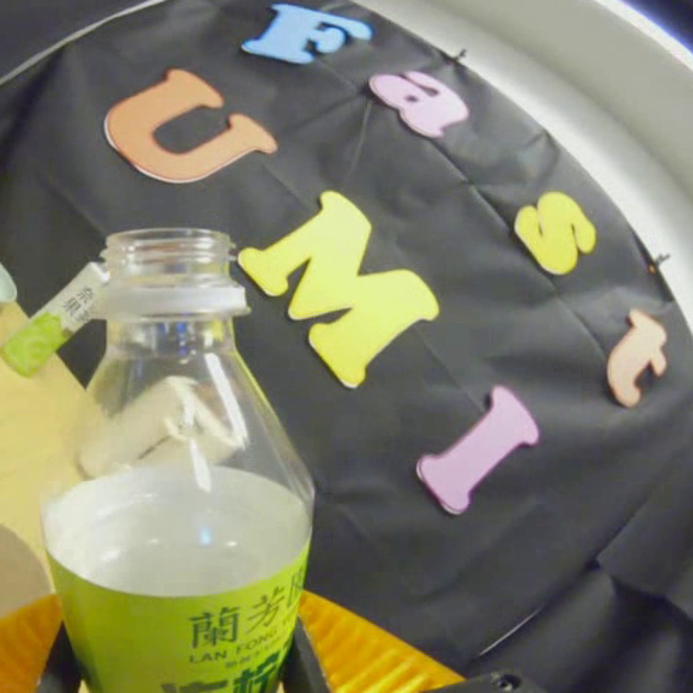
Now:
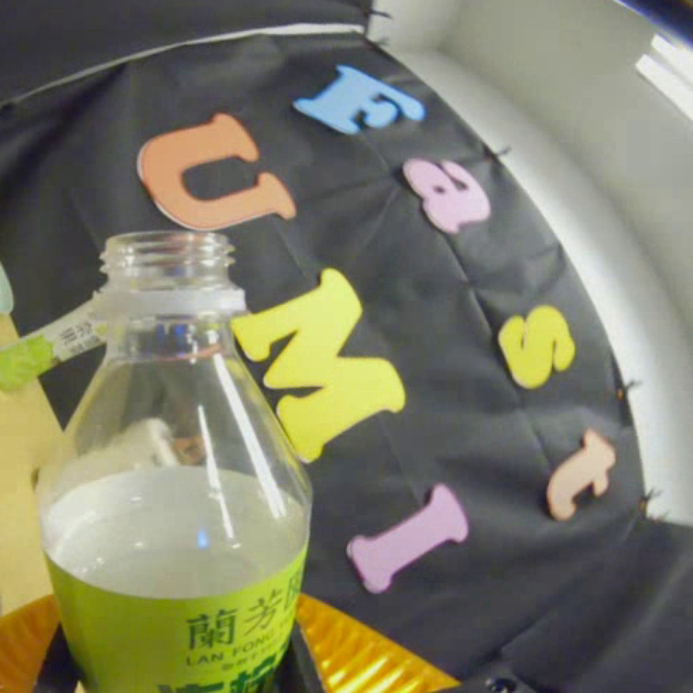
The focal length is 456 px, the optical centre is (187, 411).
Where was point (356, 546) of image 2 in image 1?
[425, 466]
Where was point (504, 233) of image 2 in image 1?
[489, 128]
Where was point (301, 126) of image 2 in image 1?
[256, 65]
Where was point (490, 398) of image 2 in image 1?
[524, 291]
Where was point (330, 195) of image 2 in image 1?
[306, 123]
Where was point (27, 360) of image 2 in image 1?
[39, 339]
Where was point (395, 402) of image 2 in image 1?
[429, 311]
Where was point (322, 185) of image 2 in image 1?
[295, 116]
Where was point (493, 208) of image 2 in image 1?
[469, 107]
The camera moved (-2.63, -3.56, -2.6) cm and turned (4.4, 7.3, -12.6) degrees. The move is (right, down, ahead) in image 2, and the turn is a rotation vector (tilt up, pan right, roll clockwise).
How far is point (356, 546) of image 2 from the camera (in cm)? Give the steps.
Match in image 1: (425, 466)
Lens distortion: too large to triangulate
Depth by eye ≈ 82.0 cm
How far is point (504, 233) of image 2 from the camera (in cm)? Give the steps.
Match in image 1: (489, 128)
Lens distortion: too large to triangulate
Depth by eye ≈ 80.3 cm
